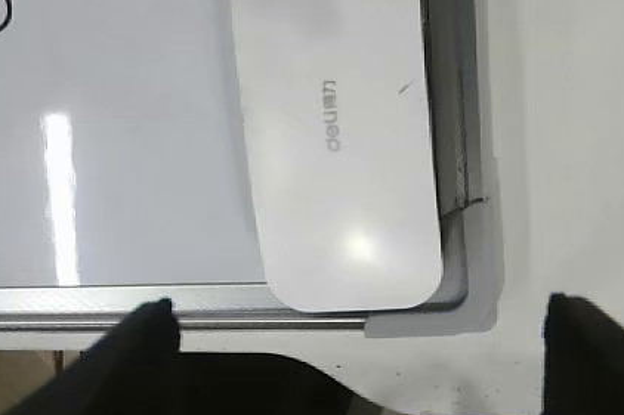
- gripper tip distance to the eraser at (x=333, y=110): 13.2cm
